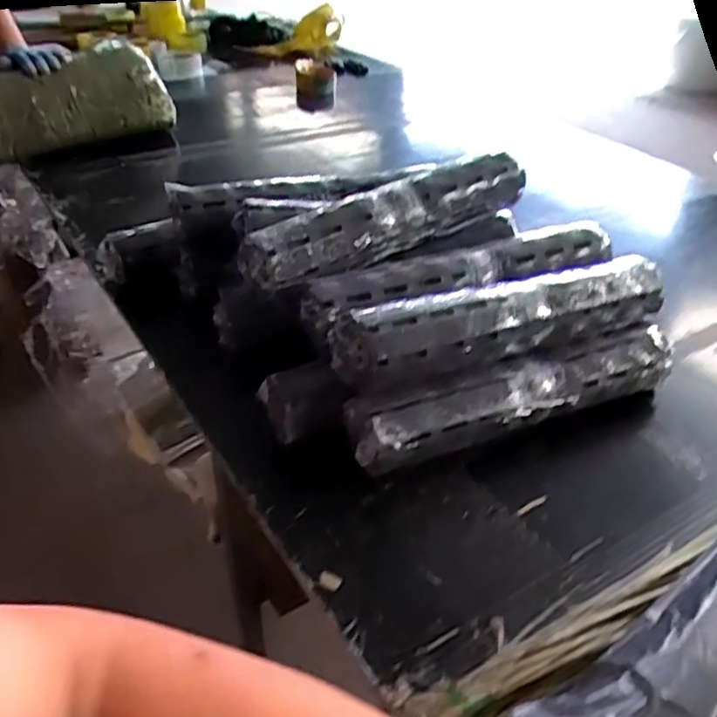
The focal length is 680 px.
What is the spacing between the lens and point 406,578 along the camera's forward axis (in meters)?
0.595

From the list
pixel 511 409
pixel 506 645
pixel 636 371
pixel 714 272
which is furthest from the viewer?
pixel 714 272

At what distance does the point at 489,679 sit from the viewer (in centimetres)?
52.6

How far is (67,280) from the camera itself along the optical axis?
1837 millimetres

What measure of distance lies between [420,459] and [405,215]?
31.9 cm

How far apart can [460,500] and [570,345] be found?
0.740ft

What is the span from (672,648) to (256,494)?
0.389 metres

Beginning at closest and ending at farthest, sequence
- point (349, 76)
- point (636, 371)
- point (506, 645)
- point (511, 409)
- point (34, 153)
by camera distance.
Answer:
point (506, 645), point (511, 409), point (636, 371), point (34, 153), point (349, 76)

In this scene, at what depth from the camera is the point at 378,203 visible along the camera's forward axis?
0.835 m

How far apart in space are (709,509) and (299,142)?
131.8 cm

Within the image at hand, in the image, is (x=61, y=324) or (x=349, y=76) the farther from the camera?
(x=349, y=76)

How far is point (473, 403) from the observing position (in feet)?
2.313

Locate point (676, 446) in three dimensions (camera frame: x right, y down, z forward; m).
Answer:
(0.353, 0.097, 0.754)

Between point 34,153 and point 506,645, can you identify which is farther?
point 34,153

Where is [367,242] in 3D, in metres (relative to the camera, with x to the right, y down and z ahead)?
(0.011, -0.139, 0.815)

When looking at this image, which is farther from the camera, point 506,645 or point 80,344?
point 80,344

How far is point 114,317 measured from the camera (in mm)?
1653

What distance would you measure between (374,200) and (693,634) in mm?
577

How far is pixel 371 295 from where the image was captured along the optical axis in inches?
29.02

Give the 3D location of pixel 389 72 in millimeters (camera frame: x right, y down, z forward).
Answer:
(119, -1095, 2604)

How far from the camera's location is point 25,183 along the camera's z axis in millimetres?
1582

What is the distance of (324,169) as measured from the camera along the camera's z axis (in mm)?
1567

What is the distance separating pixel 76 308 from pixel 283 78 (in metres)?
1.186
